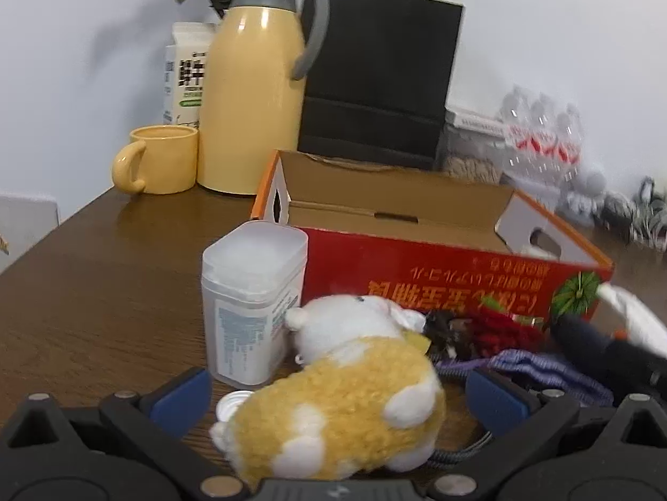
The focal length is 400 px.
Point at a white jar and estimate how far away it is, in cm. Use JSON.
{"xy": [250, 304], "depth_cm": 19.4}
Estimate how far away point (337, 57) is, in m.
0.560
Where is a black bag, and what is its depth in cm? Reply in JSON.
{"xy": [379, 79], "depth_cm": 57.3}
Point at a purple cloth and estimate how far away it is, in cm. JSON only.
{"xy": [546, 369], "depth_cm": 21.5}
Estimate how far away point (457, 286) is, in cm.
30.4
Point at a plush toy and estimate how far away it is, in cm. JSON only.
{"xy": [342, 395], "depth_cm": 15.8}
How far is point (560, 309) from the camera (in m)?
0.328
